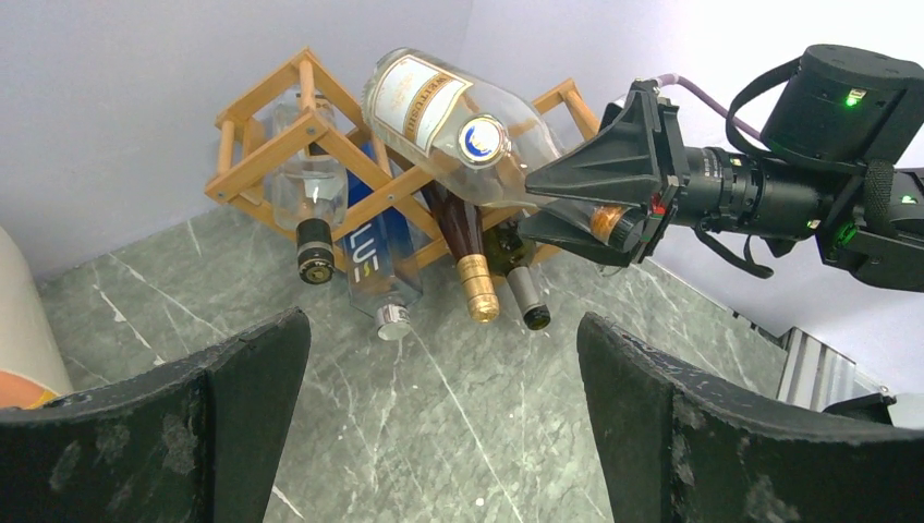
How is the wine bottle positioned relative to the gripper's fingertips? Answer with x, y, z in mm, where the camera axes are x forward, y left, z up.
(189, -3, 120)

